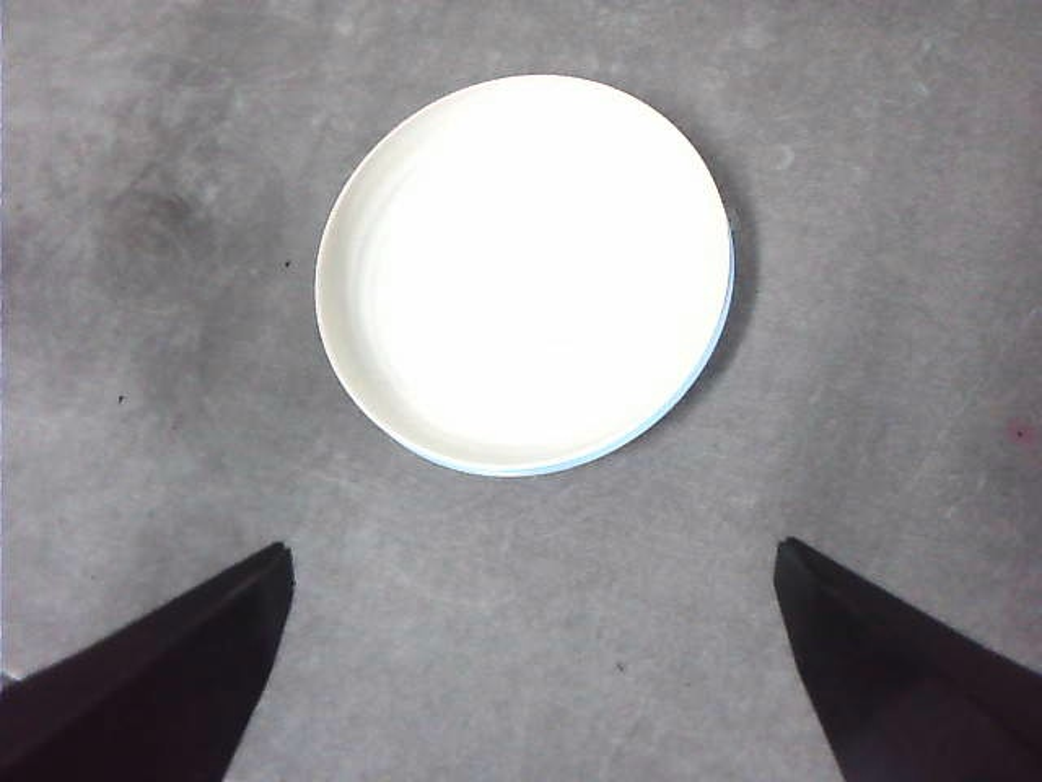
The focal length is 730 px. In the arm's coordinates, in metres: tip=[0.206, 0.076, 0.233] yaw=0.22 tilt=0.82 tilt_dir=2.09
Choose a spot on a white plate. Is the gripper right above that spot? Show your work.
White plate: pixel (523, 269)
Where the gripper would land: (678, 648)
Offset right in the picture ≈ -0.064 m
Offset up in the picture ≈ 0.184 m
Picture right, in the arm's axes = (cos(yaw), sin(yaw)) = (cos(0.22), sin(0.22)) = (0.976, 0.218)
Picture up, in the arm's axes = (-sin(yaw), cos(yaw)) = (-0.218, 0.976)
Move = offset right * picture right + offset up * picture up = -0.064 * (0.976, 0.218) + 0.184 * (-0.218, 0.976) = (-0.103, 0.166) m
New position = tip + move = (0.206, 0.076) + (-0.103, 0.166) = (0.103, 0.242) m
Length of the move = sqrt((-0.103)^2 + 0.166^2) = 0.195 m
Lined up (within 0.02 m)? 0.195 >= 0.02, so no
